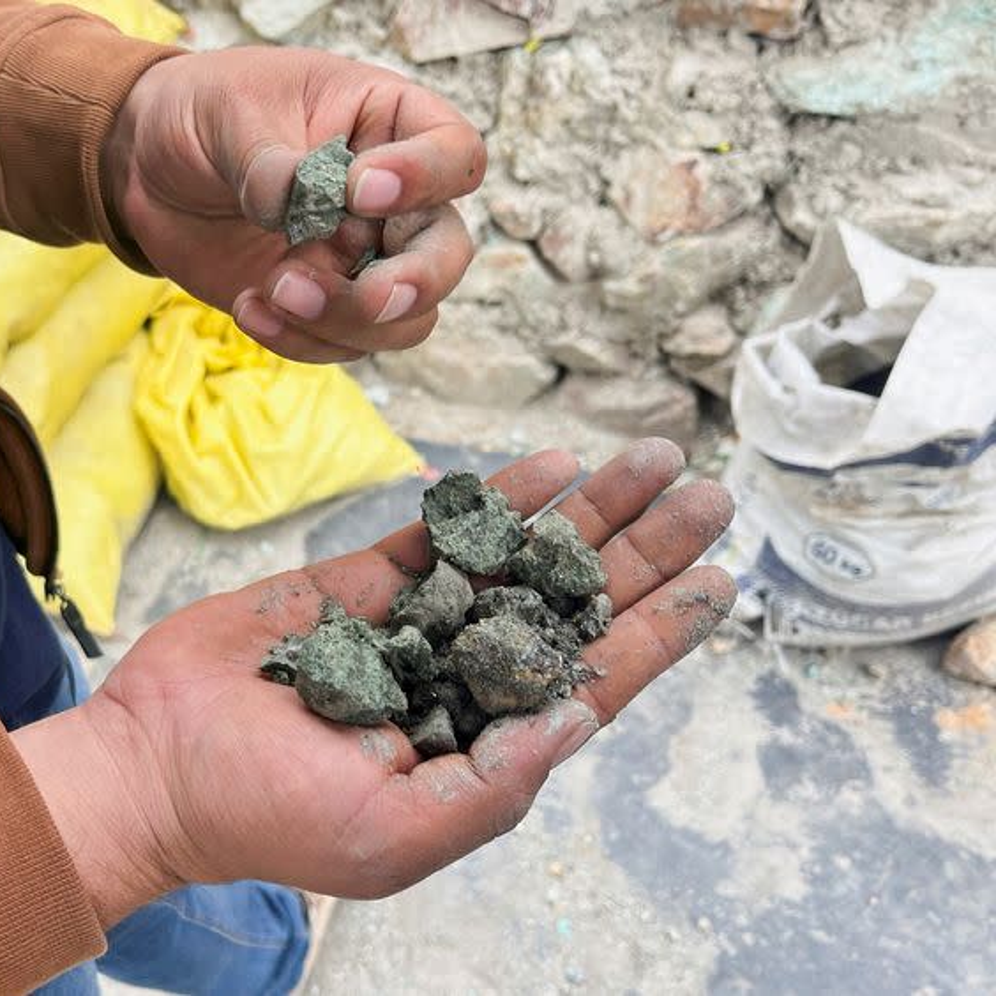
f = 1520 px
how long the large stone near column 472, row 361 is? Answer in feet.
0.8 ft
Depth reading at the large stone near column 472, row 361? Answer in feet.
6.4 ft
